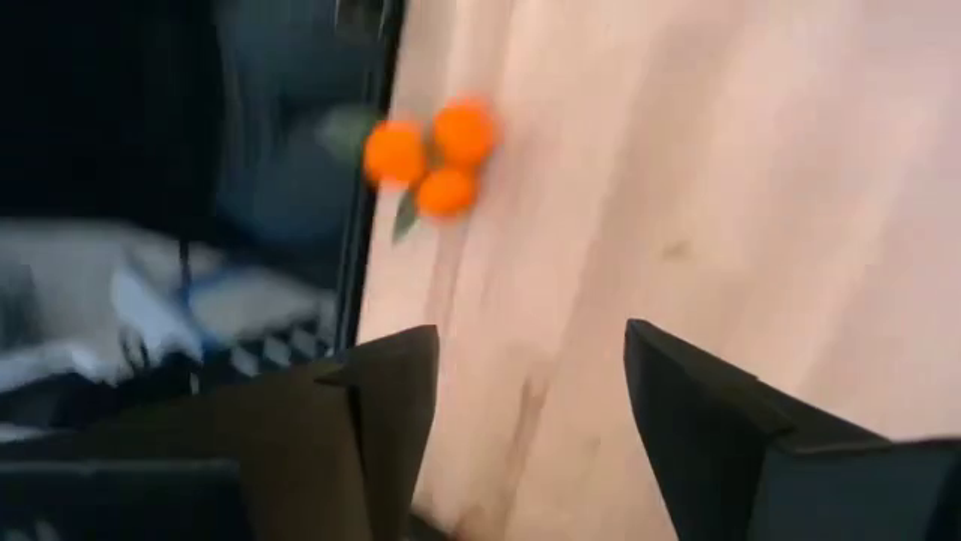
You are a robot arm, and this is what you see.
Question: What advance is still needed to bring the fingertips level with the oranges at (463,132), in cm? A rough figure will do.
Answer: 25 cm.

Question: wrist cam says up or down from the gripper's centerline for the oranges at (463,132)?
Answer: Up.

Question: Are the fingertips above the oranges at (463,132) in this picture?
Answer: No.

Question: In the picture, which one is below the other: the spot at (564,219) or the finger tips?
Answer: The finger tips.

